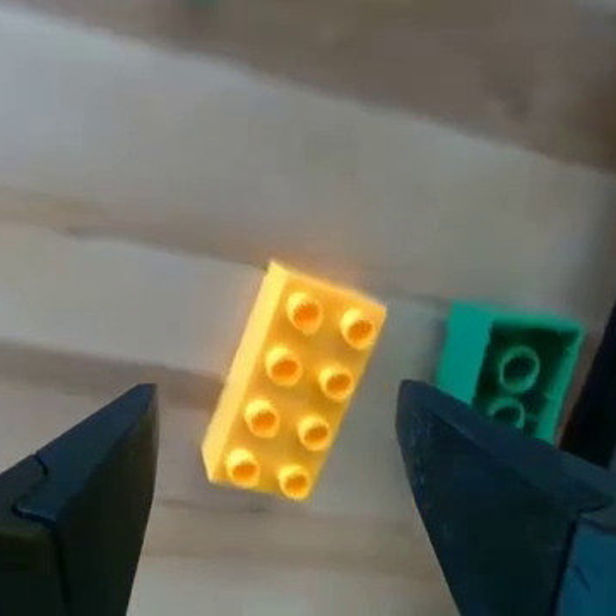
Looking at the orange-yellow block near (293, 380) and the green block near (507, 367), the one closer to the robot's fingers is the orange-yellow block.
